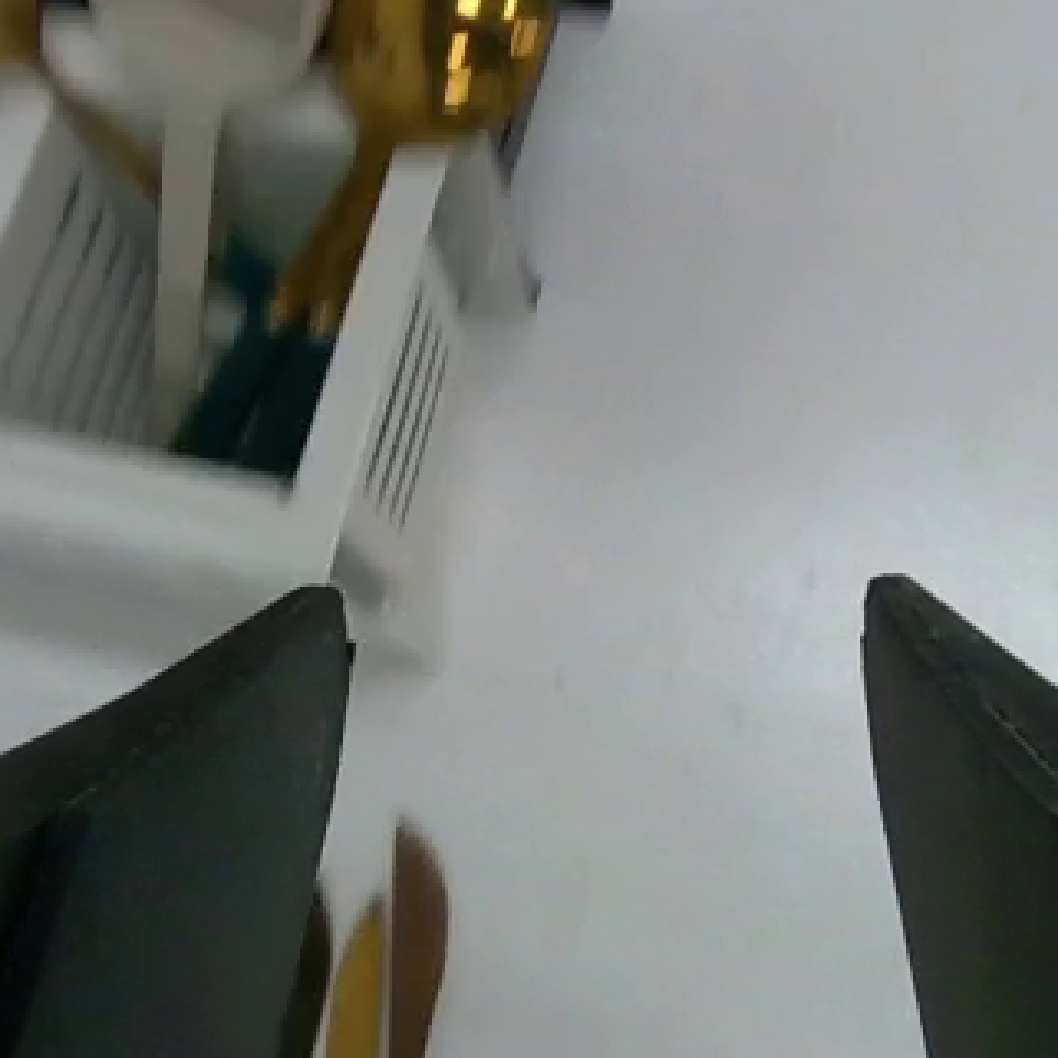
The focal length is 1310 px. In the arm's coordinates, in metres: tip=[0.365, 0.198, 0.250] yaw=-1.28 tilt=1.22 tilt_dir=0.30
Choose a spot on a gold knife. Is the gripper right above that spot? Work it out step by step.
Gold knife: pixel (360, 983)
Where the gripper would land: (662, 787)
Gap right in the picture ~ -0.081 m
Gap up in the picture ~ -0.050 m
Picture right, in the arm's axes = (cos(yaw), sin(yaw)) = (cos(-1.28), sin(-1.28)) = (0.287, -0.958)
Picture up, in the arm's axes = (-sin(yaw), cos(yaw)) = (0.958, 0.287)
Move = gap right * picture right + gap up * picture up = -0.081 * (0.287, -0.958) + (-0.050) * (0.958, 0.287) = (-0.071, 0.063) m
Goal = tip + move = (0.365, 0.198) + (-0.071, 0.063) = (0.294, 0.261) m
Length of the move = sqrt((-0.071)**2 + 0.063**2) = 0.095 m
Lined up (within 0.02 m)? 0.095 >= 0.02, so no
